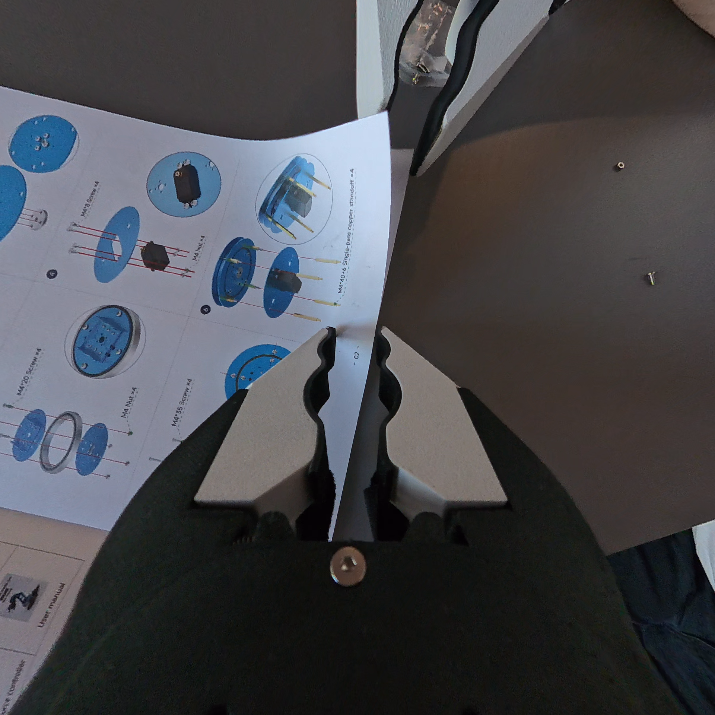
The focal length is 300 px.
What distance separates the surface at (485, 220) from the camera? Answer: 17.4cm
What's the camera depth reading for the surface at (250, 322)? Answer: 15.7cm
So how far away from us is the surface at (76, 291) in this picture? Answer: 15.4cm
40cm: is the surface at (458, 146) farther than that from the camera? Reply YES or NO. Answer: NO
